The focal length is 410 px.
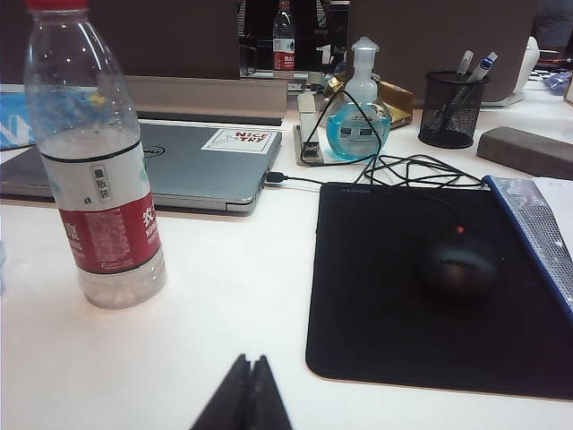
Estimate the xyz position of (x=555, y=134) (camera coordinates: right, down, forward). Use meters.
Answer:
(0.438, -0.131, 0.678)

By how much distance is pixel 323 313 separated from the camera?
30.9cm

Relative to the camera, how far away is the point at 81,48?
0.779 ft

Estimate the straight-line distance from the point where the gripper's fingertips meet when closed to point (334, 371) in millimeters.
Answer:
185

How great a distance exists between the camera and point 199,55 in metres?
0.771

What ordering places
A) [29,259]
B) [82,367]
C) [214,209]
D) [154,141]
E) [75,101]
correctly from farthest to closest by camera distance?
[154,141]
[214,209]
[29,259]
[82,367]
[75,101]

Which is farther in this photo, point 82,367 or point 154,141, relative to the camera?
point 154,141

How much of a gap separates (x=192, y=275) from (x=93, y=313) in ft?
0.261

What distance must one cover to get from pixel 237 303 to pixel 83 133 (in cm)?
16.3

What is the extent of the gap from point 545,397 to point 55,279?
14.66 inches

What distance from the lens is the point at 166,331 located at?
0.297 metres

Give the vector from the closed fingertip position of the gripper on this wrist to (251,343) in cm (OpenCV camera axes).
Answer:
(-2.0, 5.4, 19.2)

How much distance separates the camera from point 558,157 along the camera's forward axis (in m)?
0.501

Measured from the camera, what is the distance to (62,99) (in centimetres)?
24.2

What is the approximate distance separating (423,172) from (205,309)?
0.354 metres

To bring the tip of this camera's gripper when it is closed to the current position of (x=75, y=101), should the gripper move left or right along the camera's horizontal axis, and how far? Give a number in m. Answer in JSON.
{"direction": "left", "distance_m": 0.119}

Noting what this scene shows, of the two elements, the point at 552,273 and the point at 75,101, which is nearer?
the point at 75,101

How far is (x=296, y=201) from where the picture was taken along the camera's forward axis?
471mm

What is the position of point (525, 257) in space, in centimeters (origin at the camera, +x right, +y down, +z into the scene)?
(21.0, 3.9, 36.9)

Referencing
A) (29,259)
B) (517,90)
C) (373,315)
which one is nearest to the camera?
(373,315)

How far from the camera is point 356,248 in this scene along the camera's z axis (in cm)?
38.3

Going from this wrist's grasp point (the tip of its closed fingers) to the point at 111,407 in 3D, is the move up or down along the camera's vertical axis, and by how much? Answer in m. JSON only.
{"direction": "down", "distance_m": 0.079}

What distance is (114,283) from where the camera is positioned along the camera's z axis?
303 millimetres

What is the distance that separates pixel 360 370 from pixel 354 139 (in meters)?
0.351

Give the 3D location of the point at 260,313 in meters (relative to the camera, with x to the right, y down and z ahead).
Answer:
(-0.024, 0.077, 0.313)

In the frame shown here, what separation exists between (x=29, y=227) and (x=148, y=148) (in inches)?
7.14

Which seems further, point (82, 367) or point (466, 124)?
point (466, 124)
